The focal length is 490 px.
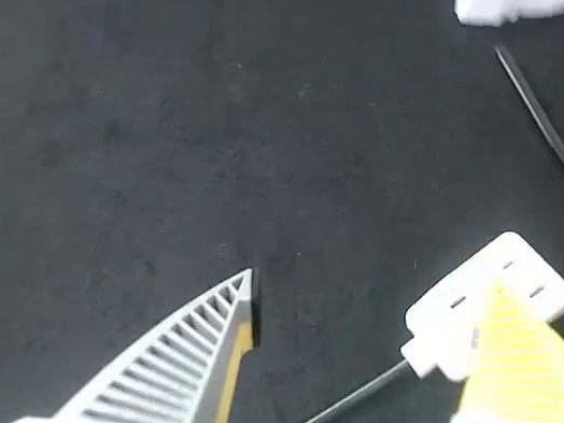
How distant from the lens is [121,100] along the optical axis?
0.24 metres

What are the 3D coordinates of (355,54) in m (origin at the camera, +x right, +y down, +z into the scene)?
(0.033, -0.071, 0.218)

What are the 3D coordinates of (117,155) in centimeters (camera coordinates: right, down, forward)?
(-7.8, -2.7, 23.3)

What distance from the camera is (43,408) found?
20.9 centimetres

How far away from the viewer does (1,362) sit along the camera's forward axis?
219 mm

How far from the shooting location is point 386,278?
18.8 cm

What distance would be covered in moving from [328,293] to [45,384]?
12.7 centimetres

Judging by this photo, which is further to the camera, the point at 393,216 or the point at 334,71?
the point at 334,71

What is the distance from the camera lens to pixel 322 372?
0.18 metres

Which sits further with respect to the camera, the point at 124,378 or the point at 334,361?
the point at 334,361

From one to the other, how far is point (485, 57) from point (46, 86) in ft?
0.70

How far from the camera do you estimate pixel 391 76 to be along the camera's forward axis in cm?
21.1

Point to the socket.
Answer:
(450, 319)

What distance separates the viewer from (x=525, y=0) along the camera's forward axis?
0.20m

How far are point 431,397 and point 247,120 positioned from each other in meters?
0.14

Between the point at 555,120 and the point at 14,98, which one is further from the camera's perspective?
the point at 14,98

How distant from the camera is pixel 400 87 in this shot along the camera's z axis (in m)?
0.21
